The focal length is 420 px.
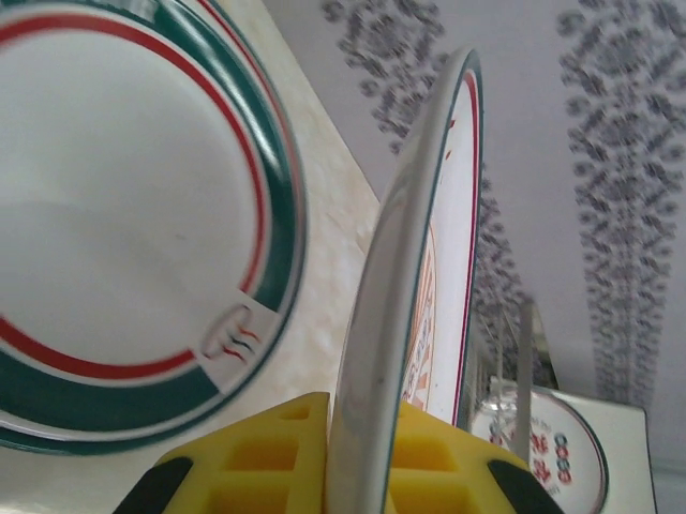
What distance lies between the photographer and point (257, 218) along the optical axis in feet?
0.776

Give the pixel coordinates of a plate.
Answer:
[430,267]

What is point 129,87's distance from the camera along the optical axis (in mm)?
191

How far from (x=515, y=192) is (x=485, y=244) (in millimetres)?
78

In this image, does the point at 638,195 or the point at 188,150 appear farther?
the point at 638,195

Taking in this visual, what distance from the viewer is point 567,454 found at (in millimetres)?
561

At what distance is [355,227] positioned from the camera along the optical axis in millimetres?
368

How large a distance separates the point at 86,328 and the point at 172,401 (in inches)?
1.75

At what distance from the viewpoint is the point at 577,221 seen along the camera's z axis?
0.373 meters

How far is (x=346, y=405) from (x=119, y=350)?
14.2cm

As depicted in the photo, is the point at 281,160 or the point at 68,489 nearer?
the point at 68,489

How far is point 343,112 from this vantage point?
1.104ft

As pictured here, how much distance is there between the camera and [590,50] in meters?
0.257

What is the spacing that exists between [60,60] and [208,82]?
67 millimetres

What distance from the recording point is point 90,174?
176 mm

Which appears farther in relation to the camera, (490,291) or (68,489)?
(490,291)

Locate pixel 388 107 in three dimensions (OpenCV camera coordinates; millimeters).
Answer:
(40, -118, 324)

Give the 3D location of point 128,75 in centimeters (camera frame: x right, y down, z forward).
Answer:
(-9.4, -8.4, 18.9)
